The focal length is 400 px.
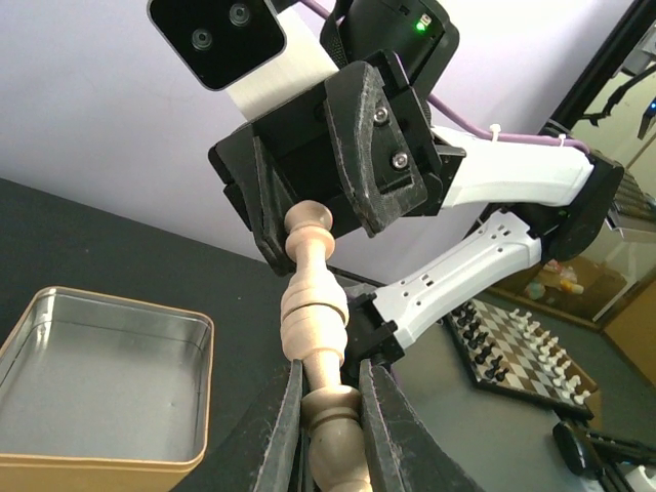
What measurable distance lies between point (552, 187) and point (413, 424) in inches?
15.39

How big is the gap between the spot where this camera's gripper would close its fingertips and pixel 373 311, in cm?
37.4

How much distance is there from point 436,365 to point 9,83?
31.22 inches

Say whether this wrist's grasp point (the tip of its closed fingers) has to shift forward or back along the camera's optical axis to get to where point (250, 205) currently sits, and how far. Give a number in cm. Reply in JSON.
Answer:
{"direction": "forward", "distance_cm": 4.0}

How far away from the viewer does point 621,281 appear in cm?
312.0

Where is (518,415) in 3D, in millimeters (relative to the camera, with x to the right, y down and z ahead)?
(317, 281, 670)

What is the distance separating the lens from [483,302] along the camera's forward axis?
0.929m

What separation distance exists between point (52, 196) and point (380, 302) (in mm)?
533

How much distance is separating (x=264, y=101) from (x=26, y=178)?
2.182 ft

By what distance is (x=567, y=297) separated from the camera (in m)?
3.192

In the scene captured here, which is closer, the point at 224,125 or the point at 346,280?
the point at 224,125

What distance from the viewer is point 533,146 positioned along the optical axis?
1.207 feet

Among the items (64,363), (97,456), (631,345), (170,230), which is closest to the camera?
(97,456)

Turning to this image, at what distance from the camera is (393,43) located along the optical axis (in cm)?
23.4

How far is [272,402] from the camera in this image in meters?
0.070

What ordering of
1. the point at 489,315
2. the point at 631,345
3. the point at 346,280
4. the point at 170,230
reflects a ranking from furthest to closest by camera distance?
the point at 631,345, the point at 489,315, the point at 346,280, the point at 170,230

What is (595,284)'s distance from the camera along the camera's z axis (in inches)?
123.32

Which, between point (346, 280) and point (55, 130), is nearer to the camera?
point (55, 130)

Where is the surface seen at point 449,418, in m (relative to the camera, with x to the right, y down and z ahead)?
(0.178, 0.253, 0.594)

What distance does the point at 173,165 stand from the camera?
0.667 metres

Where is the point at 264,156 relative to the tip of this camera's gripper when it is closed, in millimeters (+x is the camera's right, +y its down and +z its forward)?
(-26, -70, 65)

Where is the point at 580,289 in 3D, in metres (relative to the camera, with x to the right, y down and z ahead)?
(1.990, 0.327, 3.159)

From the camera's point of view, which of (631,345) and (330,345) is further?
(631,345)

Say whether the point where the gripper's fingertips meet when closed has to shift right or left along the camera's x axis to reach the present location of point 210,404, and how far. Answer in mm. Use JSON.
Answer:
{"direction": "left", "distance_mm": 135}

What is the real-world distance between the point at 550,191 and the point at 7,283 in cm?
60.3

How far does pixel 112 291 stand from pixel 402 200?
1.585ft

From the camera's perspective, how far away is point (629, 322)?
304.4cm
